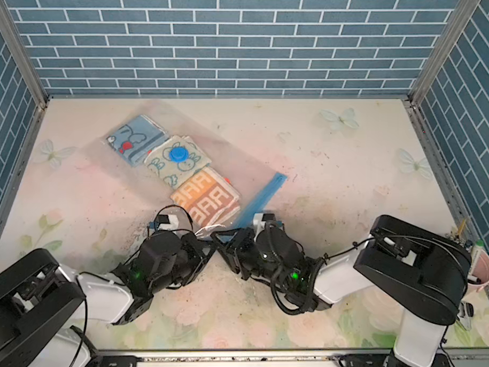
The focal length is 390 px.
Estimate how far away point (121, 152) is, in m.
1.074
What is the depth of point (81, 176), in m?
1.063
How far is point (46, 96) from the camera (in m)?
1.270
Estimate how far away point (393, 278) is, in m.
0.495
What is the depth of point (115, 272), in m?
0.681
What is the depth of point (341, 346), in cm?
79.6
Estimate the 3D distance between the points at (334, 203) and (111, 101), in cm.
72.6
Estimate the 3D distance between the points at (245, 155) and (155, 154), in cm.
24.8
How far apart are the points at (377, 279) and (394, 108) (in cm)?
83.9
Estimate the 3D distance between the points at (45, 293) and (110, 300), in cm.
11.9
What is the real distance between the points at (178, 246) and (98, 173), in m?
0.450
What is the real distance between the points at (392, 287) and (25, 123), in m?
1.092
